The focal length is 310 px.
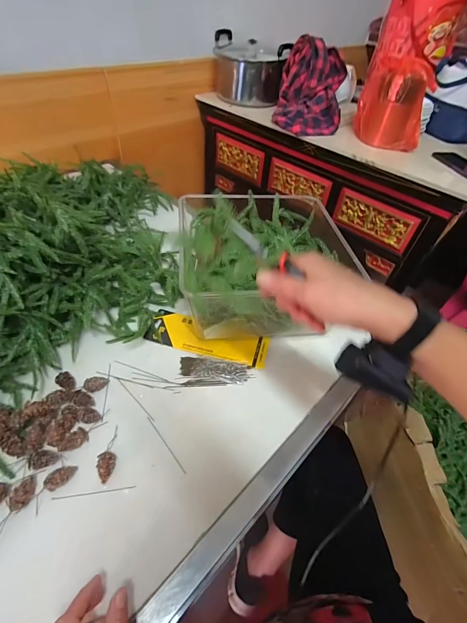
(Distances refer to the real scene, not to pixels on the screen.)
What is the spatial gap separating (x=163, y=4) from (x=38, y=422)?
1.460m

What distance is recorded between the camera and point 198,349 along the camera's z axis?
0.551 m

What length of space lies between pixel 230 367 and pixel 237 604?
0.642 metres

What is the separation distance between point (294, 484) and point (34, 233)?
2.208 feet

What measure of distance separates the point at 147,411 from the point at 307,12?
2.016 m

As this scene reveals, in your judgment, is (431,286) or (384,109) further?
(431,286)

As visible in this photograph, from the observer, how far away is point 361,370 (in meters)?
0.271

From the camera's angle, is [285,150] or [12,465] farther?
[285,150]

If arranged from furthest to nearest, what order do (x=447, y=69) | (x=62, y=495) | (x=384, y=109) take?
(x=447, y=69) > (x=384, y=109) > (x=62, y=495)

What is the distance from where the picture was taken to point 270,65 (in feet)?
3.342

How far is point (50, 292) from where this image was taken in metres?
0.508

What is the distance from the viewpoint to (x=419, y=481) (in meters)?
0.706

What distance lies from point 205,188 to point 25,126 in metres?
0.705

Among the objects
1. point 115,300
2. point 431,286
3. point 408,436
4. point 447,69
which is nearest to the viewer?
point 115,300

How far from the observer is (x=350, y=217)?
100.3 cm

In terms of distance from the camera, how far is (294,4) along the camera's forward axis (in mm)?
1507

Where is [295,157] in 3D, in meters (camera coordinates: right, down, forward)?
(0.210, -0.519, 1.035)

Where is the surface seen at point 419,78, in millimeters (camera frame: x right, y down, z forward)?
(471, -592, 776)

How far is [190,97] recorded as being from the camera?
1.136 meters

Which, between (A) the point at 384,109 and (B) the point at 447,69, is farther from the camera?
(B) the point at 447,69

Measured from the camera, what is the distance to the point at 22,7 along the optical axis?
3.328 feet

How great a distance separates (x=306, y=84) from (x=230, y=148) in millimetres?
340

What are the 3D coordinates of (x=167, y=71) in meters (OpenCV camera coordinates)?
(-0.223, -0.811, 1.033)
